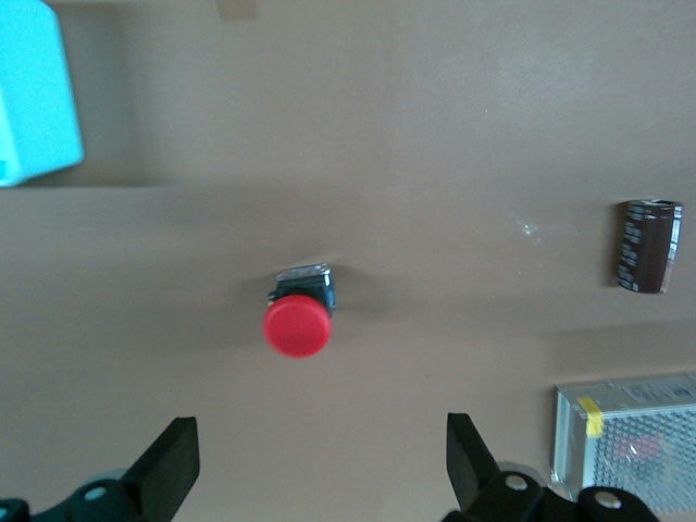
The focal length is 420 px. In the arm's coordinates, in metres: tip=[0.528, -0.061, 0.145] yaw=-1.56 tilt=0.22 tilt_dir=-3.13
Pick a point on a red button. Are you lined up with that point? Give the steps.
Red button: pixel (296, 321)
Spot straight below the gripper: (335, 305)
Offset right in the image ≈ -0.020 m
Offset up in the image ≈ 0.008 m (measured parallel to the ground, though from here the point appears below the landing spot)
Image right, in the arm's axes = (cos(yaw), sin(yaw)) = (cos(-1.56), sin(-1.56)) = (0.011, -1.000)
Image up, in the arm's axes = (-sin(yaw), cos(yaw)) = (1.000, 0.011)
Move = offset right × image right + offset up × image up = -0.020 × (0.011, -1.000) + 0.008 × (1.000, 0.011) = (0.008, 0.020) m
Goal = tip + move = (0.528, -0.061) + (0.008, 0.020) = (0.536, -0.041) m
Distance to move = √(0.008² + 0.020²) = 0.022 m
Lined up (within 0.02 m)? 0.022 ≥ 0.02, so no
